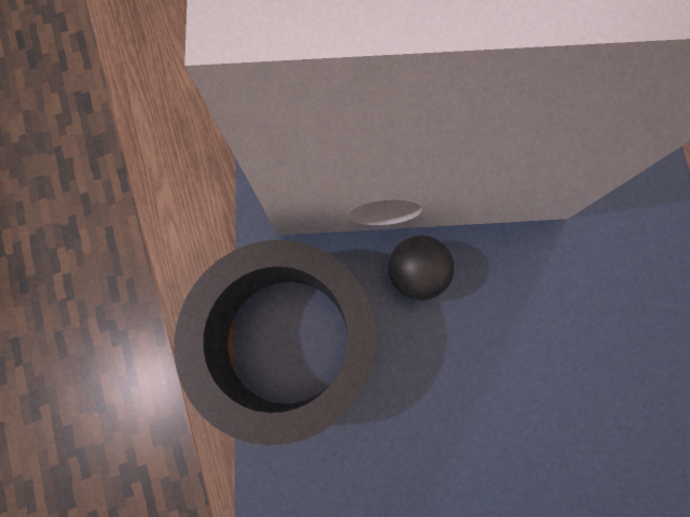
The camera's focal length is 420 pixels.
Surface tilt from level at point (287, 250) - 0 deg
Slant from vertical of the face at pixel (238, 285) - 0 deg
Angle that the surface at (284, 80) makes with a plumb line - 0 deg
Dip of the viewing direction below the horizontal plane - 76 deg
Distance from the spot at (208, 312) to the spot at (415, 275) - 5 in
